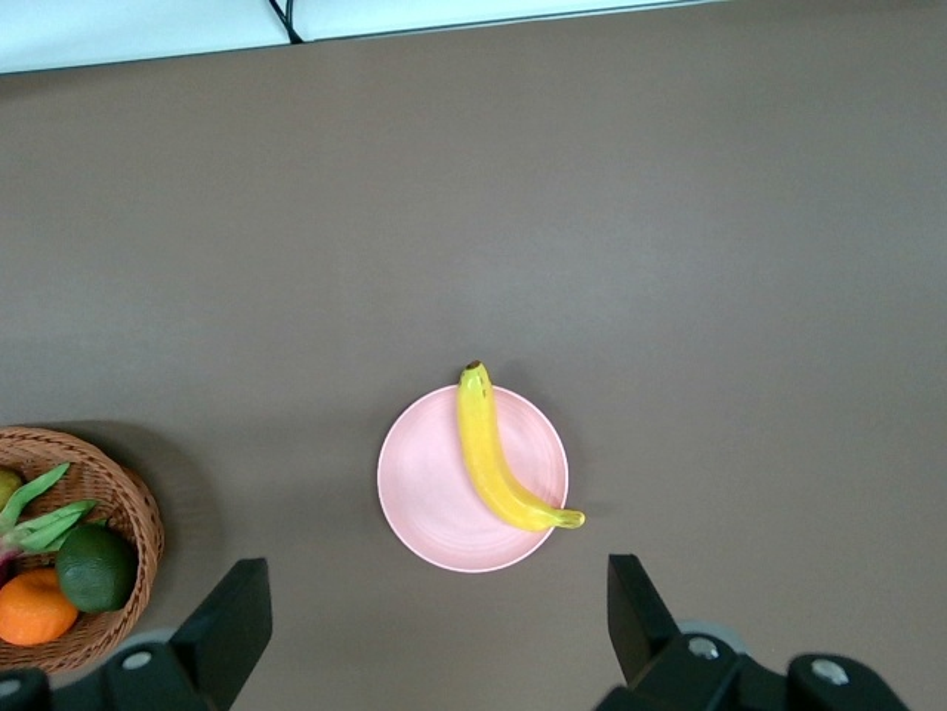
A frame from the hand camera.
How big is the sideways gap from the hand to the banana at (494, 467), and which way?
Answer:
33mm right, roughly.
if the hand moves 700mm straight ahead, does it still fall short of the banana at (494, 467)
Answer yes or no.
Answer:
No
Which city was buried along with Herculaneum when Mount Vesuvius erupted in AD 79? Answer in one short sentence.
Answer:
The city of Pompeii was buried in that eruption.
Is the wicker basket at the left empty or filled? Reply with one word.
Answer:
Filled
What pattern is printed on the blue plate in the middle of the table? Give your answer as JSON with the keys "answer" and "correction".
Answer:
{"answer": null, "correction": "The plate is pink, not blue, and no printed pattern is visible on it."}
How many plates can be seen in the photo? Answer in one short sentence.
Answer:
There is one plate.
